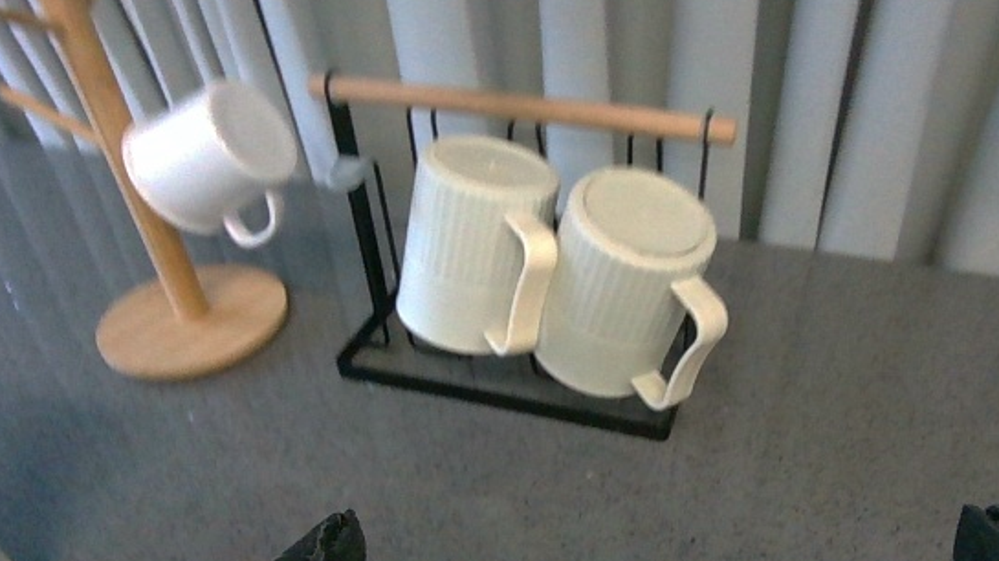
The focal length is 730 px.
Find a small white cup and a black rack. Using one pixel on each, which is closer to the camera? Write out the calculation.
Small white cup: pixel (479, 248), depth: about 37.7 cm
Black rack: pixel (382, 354), depth: about 51.1 cm
Compare the depths: 37.7 < 51.1
Closer to the camera: small white cup
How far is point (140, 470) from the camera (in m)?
0.433
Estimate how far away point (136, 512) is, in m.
0.408
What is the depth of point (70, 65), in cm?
40.5
